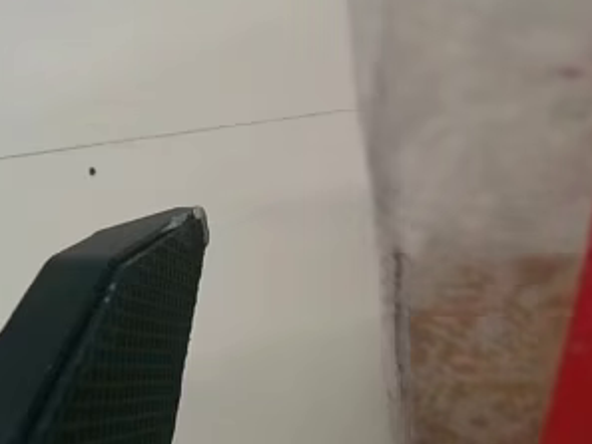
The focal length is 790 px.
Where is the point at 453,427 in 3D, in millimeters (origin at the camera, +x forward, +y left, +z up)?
(87, -17, -23)

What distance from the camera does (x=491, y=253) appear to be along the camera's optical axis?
6.9cm

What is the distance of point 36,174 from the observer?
20.6cm

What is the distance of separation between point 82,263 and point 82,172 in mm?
129

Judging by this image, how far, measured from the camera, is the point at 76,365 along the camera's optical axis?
68 millimetres

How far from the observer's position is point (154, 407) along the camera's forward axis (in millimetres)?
85

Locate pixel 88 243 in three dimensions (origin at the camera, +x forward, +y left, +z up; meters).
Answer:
(0.085, 0.021, -0.002)

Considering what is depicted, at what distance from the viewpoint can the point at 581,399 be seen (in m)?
0.078

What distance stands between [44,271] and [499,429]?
49 mm

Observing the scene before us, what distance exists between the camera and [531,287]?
7.0 cm

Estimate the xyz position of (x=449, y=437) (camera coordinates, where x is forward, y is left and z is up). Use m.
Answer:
(0.089, -0.017, -0.024)

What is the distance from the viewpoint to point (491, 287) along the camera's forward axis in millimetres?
71

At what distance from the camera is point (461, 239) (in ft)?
0.227

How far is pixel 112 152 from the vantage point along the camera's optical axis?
208 millimetres
